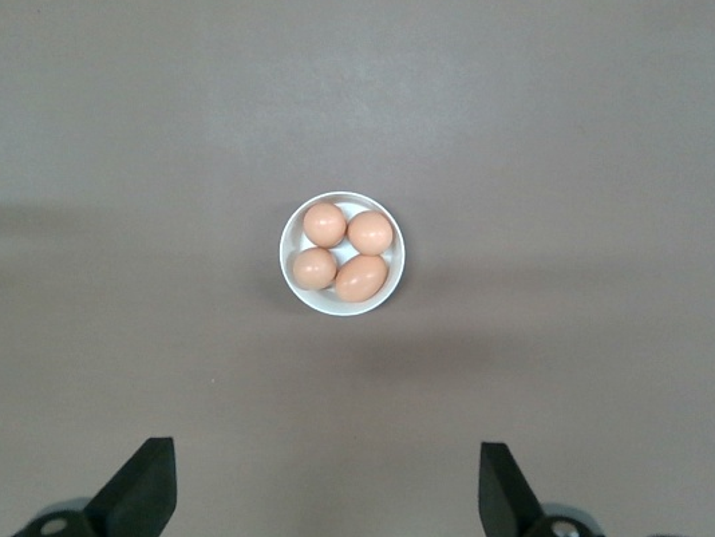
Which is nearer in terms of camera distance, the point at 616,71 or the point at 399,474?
the point at 616,71

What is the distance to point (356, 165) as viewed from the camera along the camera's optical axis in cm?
52.1

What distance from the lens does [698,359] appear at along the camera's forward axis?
52.4cm

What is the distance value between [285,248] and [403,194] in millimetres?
129

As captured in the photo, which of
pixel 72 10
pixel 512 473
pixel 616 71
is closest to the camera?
pixel 512 473

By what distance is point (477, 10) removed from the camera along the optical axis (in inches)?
19.14

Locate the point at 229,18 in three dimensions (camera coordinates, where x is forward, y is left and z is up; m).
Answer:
(0.506, 0.126, 0.246)

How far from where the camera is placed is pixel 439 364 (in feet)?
1.800

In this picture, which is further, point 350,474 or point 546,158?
point 350,474

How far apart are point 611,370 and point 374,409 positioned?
25.2 centimetres

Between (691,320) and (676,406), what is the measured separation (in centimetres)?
9.3

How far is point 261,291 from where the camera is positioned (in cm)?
55.1

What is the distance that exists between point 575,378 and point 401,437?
19.5cm

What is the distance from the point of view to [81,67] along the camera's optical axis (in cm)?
52.7

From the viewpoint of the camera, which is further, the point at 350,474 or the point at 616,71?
the point at 350,474

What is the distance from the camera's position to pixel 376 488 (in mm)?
579

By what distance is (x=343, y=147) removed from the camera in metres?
0.518

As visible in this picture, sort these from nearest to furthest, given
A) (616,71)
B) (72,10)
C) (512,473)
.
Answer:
(512,473)
(616,71)
(72,10)

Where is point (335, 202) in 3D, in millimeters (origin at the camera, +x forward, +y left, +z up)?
(507, 21, 64)

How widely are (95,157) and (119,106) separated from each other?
59 mm

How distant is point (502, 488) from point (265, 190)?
1.479 feet

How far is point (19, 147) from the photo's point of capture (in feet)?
1.795

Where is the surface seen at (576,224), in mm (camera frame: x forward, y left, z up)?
(512, -219, 44)
